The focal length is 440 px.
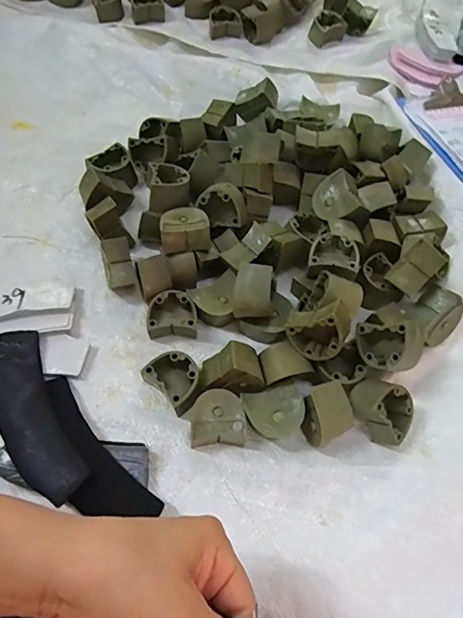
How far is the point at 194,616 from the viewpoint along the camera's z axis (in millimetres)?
205

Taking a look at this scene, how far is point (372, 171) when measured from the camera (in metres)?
0.47

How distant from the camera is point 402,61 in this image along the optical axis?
2.070 ft

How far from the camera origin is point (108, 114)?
541 millimetres

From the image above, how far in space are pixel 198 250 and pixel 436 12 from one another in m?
0.59

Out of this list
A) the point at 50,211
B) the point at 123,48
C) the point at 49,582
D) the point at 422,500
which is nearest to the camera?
the point at 49,582

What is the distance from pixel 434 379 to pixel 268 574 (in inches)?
8.70

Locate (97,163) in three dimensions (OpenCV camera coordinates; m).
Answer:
(-0.146, -0.158, 0.483)

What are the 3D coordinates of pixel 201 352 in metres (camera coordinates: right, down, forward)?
(-0.028, 0.040, 0.409)

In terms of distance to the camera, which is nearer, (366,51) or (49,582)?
(49,582)

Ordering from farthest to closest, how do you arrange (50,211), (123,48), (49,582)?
1. (123,48)
2. (50,211)
3. (49,582)

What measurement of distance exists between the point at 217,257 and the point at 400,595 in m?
0.31

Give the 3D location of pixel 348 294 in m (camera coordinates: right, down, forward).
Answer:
(0.098, -0.012, 0.370)

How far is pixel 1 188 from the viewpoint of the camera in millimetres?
488

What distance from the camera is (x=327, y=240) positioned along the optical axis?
1.393 feet

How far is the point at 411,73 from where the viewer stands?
61.6cm

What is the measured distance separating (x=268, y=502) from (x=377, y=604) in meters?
0.10

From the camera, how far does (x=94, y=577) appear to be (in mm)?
203

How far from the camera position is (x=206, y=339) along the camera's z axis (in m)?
0.42

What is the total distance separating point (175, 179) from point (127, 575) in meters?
0.34

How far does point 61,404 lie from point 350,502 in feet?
0.81

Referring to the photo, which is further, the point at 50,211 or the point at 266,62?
the point at 266,62

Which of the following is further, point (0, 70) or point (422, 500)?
point (0, 70)
